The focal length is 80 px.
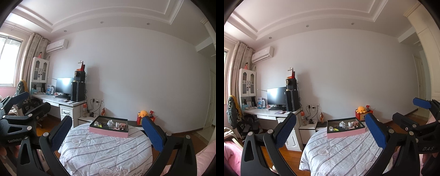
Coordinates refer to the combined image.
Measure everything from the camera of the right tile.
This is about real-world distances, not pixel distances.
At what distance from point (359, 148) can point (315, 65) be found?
1.642 m

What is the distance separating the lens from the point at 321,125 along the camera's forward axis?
4.775 feet

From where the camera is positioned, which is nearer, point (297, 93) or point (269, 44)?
point (297, 93)

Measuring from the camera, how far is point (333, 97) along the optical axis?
1670 mm

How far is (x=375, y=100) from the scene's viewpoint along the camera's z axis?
1684 millimetres

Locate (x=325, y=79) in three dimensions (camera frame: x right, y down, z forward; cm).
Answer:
(-9.3, -18.6, 168.3)

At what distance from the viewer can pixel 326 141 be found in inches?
18.85

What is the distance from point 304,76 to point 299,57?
470 millimetres

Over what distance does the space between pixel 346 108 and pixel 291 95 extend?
1.099 meters

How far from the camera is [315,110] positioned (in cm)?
163.9

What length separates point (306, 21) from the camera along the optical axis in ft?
4.438

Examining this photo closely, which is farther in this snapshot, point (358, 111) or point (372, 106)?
point (372, 106)

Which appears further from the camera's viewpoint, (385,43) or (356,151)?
(385,43)

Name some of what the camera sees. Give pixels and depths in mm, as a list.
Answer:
- striped quilt [343,153]: 341 mm
- white figurine [342,124]: 643 mm
- pink box [346,133]: 519 mm

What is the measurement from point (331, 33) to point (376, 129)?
219.7 centimetres

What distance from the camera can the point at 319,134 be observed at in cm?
57.4

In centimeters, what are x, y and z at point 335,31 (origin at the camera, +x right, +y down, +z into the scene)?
(13.6, -145.4, 174.2)

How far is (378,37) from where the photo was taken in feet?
5.779
